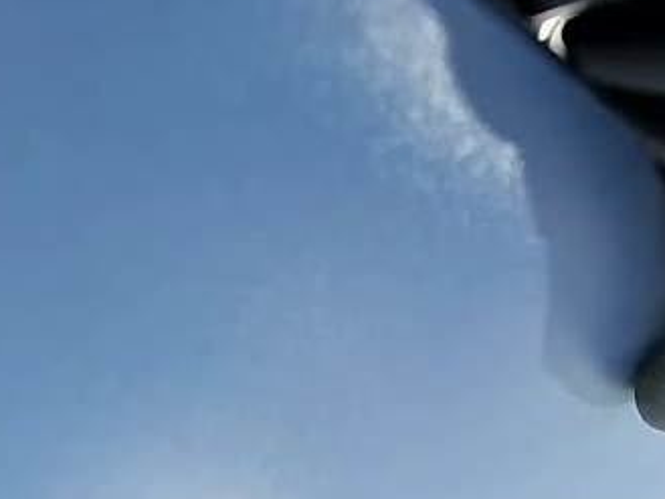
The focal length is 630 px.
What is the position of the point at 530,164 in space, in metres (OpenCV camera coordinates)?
(0.024, -0.010, 0.075)

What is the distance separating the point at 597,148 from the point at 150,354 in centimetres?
5.7

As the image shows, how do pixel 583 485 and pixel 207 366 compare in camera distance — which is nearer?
pixel 207 366

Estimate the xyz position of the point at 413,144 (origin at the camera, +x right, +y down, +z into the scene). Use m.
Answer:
(0.009, -0.011, 0.069)

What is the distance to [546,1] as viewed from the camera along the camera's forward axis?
0.068 meters

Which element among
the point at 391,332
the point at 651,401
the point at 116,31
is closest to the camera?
the point at 116,31

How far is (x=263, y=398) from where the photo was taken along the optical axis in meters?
0.077

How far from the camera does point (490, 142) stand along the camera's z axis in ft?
0.235

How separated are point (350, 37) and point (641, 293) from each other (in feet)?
0.218

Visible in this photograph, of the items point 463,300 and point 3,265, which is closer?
point 3,265

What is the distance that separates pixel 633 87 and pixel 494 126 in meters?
0.016

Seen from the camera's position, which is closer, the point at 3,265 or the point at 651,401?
the point at 3,265

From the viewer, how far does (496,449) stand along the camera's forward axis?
0.349ft

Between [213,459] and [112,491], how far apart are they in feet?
0.037

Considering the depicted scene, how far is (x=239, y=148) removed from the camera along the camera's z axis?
0.206 ft

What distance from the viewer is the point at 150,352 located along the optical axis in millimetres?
69

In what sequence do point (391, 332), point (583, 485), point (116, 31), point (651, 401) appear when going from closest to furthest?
point (116, 31), point (391, 332), point (651, 401), point (583, 485)

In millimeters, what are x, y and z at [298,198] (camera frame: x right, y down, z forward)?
(-3, -5, 67)

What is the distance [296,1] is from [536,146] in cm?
3.2

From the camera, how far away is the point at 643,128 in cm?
7.4

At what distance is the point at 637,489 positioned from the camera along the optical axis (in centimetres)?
13.6

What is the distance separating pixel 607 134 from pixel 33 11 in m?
0.059

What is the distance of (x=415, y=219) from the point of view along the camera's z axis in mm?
73
